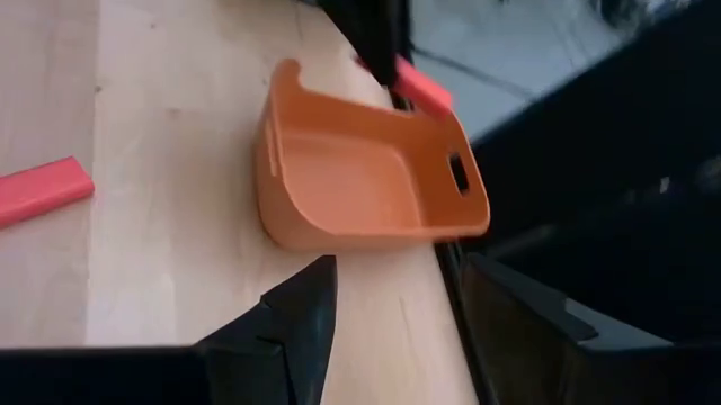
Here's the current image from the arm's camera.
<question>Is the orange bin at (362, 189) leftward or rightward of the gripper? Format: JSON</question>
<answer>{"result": "left"}</answer>
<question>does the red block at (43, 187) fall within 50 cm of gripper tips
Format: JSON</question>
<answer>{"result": true}</answer>
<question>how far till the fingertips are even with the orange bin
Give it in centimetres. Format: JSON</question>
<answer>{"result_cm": 25.2}</answer>
